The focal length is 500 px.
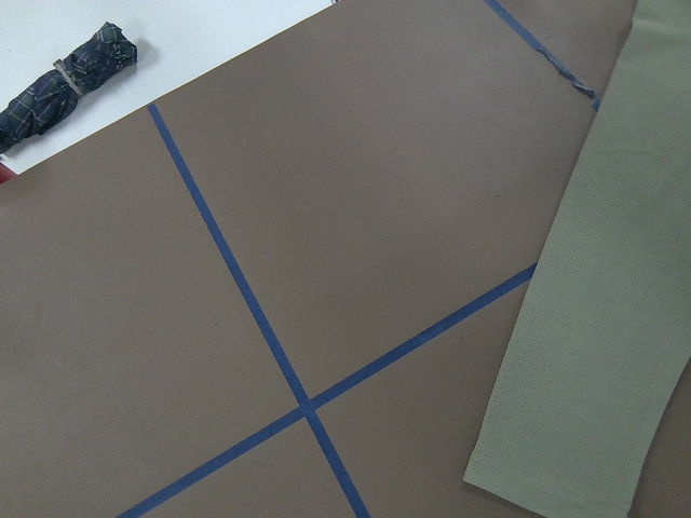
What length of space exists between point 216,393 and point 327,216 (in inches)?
7.82

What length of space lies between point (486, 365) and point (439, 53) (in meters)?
0.35

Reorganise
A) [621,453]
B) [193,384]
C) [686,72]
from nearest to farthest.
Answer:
[621,453]
[193,384]
[686,72]

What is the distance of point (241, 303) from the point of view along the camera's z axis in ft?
1.58

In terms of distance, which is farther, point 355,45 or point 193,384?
point 355,45

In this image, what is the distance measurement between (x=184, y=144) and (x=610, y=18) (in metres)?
0.49

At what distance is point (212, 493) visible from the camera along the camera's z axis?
42.3cm

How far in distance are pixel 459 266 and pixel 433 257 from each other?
0.99 inches

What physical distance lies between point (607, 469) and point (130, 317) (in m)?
0.44

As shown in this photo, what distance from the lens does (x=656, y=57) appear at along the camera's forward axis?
20.62 inches

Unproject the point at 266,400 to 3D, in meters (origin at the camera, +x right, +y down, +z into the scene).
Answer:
(-0.071, 0.123, 0.445)

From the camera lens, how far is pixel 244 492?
16.54 inches

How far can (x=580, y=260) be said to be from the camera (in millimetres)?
457

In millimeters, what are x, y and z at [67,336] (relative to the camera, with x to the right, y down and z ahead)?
(-274, 73, 493)

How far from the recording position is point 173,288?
497mm

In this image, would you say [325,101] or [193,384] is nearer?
[193,384]

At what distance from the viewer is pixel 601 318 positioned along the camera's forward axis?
0.43 m

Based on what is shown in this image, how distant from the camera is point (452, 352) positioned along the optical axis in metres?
0.44

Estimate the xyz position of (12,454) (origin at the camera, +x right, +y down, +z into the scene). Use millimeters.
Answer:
(-306, 177, 457)

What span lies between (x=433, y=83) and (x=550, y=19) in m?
0.15

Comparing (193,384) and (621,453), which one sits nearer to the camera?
(621,453)

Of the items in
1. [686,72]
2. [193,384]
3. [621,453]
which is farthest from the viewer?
[686,72]

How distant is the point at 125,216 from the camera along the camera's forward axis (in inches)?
21.08
